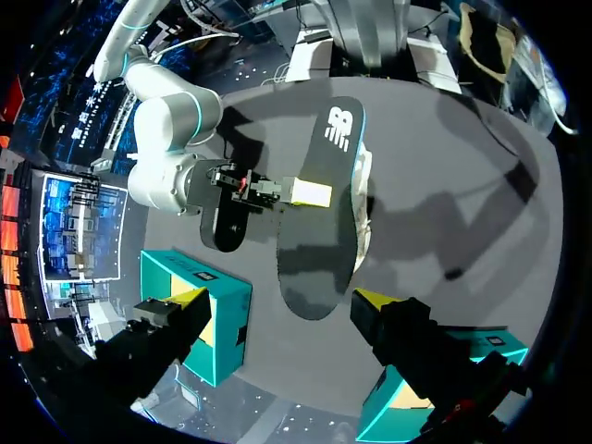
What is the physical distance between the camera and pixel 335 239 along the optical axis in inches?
7.65

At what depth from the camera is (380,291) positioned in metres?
0.37

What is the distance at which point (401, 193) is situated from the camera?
36.9 cm

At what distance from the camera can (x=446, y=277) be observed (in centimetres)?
31.3

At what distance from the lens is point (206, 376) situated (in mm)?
384

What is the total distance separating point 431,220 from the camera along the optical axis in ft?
1.11

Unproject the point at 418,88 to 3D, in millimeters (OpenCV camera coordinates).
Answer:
(348, -358, 347)

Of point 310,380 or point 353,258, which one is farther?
point 310,380

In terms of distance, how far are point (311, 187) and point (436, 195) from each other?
0.33 metres

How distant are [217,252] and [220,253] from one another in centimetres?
1.2

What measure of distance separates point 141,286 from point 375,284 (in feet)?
2.30

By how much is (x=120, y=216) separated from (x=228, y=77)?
276.4 centimetres

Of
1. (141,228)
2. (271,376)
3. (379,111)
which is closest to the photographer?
(379,111)

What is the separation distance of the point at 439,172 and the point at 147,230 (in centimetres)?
108.6

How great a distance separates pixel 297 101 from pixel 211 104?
284mm

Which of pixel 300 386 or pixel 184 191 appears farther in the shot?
pixel 300 386

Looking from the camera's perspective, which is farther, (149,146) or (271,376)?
(271,376)

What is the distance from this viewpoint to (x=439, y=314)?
1.008 ft

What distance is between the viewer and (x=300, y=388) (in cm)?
41.4

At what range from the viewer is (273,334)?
0.46 meters

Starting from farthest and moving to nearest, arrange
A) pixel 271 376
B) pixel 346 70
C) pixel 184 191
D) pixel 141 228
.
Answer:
pixel 141 228
pixel 346 70
pixel 271 376
pixel 184 191

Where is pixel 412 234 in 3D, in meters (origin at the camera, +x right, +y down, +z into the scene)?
(0.260, 0.028, 0.356)

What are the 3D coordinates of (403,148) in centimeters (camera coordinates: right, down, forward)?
(26.2, -16.6, 37.0)
